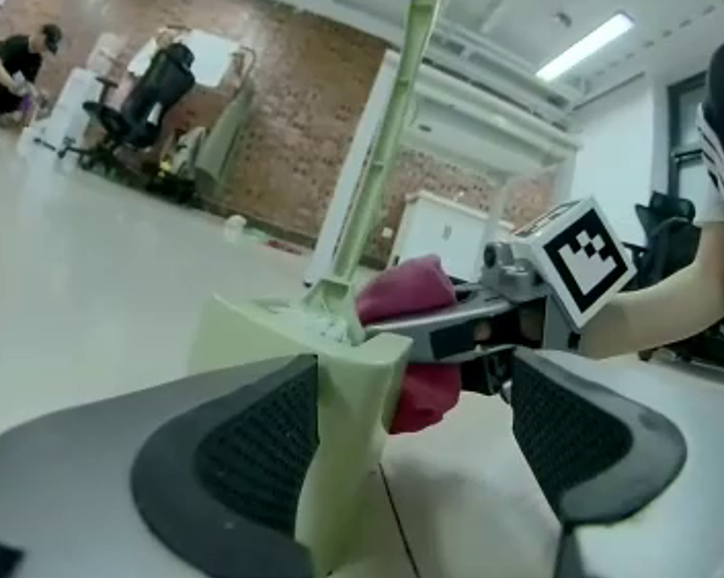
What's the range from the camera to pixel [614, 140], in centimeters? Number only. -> 235.8
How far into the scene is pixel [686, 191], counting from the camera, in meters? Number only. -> 1.804
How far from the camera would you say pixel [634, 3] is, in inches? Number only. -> 50.1
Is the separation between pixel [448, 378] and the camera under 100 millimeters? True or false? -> false
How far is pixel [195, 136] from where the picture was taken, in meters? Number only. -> 2.190
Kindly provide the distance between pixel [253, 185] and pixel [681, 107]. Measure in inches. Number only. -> 176.3
